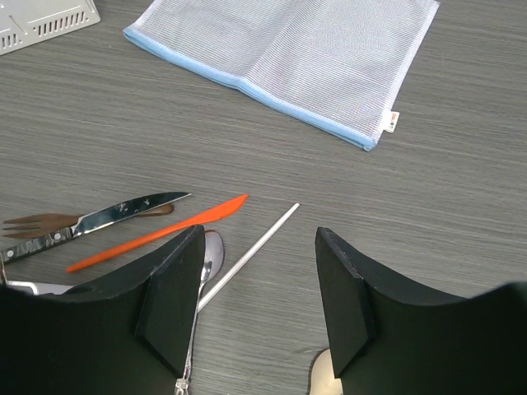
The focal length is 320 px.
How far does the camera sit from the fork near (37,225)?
The depth is 317 mm.
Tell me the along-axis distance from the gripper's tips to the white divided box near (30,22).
About 300 mm.
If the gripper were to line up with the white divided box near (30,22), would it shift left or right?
Pretty sure it's left.
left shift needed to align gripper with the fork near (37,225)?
yes
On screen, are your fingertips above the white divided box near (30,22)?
No.
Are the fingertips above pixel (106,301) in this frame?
Yes.
